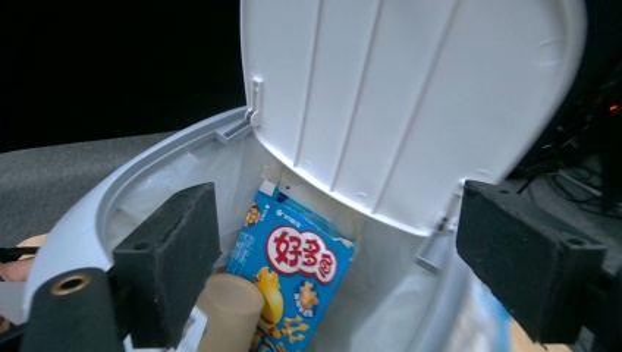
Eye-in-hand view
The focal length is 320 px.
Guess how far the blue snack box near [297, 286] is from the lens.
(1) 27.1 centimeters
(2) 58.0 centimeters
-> (1) 27.1 centimeters
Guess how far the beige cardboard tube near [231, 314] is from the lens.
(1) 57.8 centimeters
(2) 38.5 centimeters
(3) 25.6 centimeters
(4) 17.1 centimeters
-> (3) 25.6 centimeters
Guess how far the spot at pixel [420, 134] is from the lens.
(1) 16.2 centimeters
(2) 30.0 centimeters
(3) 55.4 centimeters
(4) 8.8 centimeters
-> (1) 16.2 centimeters
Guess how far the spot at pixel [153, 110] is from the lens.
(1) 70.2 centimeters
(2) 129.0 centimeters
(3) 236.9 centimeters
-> (2) 129.0 centimeters
